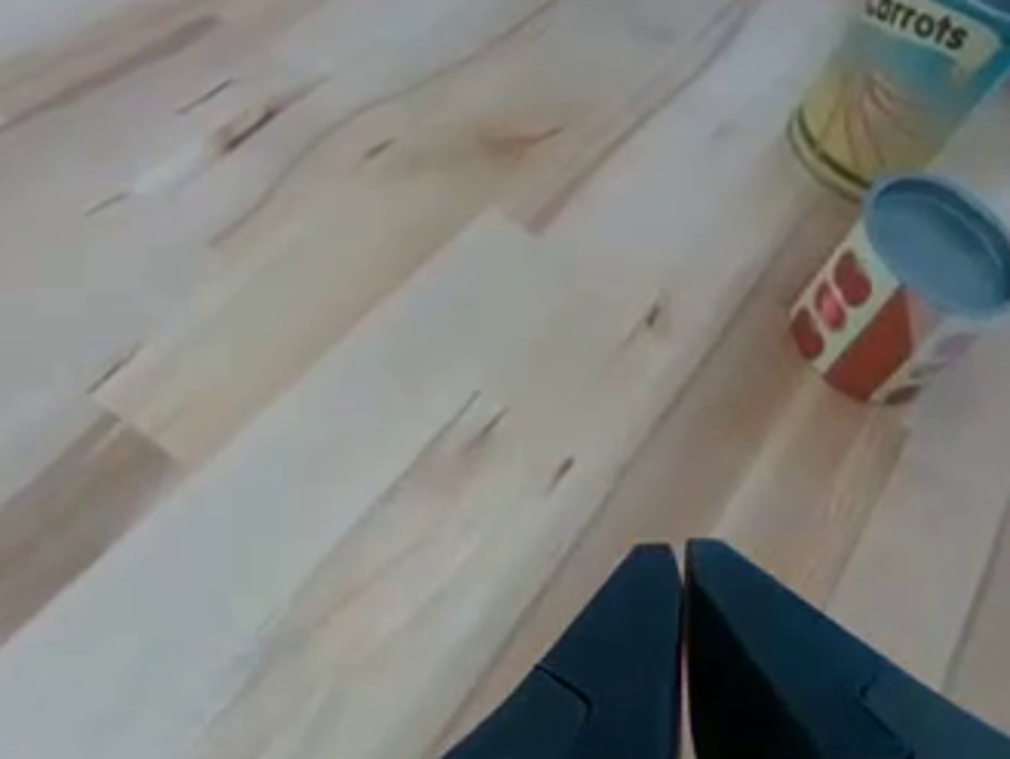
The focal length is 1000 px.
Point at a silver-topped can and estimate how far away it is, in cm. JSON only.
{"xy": [962, 7], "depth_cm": 36.1}
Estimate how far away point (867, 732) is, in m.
0.064
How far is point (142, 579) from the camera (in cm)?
25.7
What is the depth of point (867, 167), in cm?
42.1
